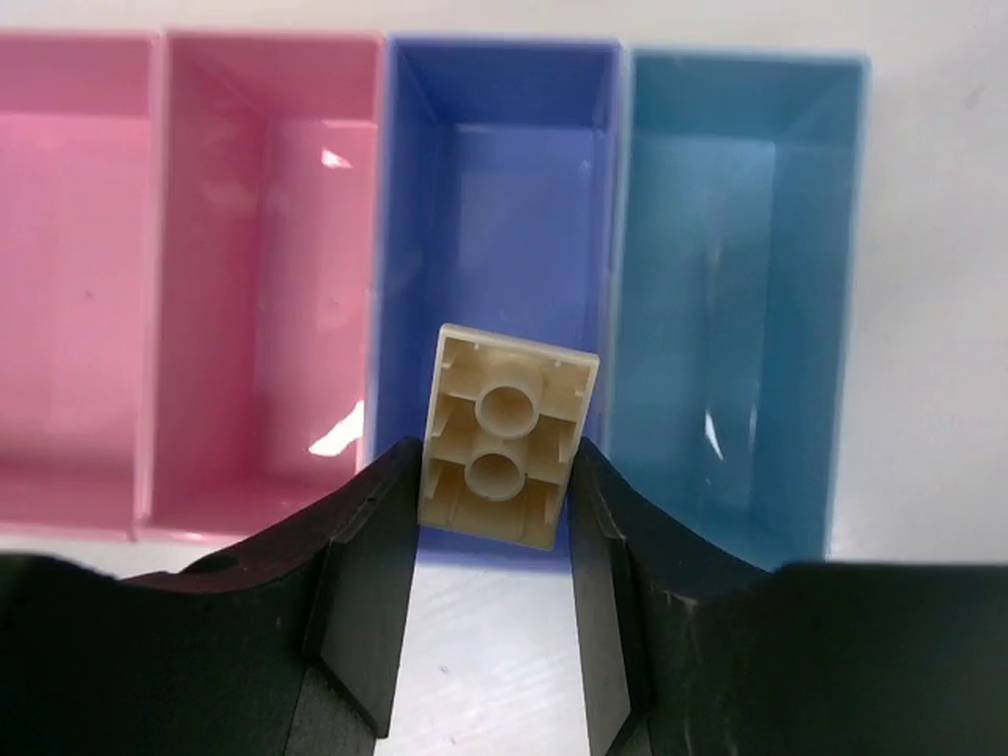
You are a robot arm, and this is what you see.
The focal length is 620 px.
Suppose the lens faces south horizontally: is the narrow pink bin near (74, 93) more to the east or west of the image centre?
east
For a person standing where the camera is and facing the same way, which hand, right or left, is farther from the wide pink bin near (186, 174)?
right
